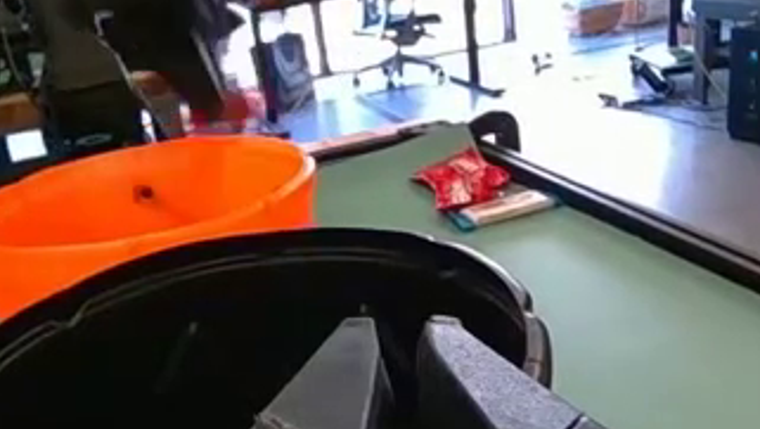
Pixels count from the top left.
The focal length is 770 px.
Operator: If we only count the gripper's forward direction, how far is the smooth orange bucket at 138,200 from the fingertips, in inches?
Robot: approximately 13.9in
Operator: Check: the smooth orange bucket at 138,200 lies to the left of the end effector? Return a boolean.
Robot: true
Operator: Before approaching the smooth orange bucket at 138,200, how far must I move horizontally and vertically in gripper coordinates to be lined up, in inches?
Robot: 5.3in to the left, 3.7in down
